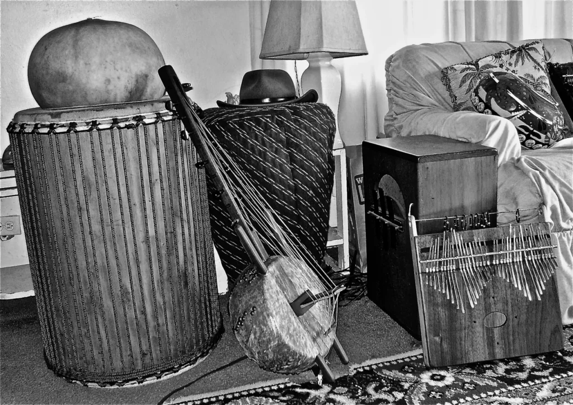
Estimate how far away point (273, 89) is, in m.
1.635
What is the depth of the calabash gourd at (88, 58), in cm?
129.9
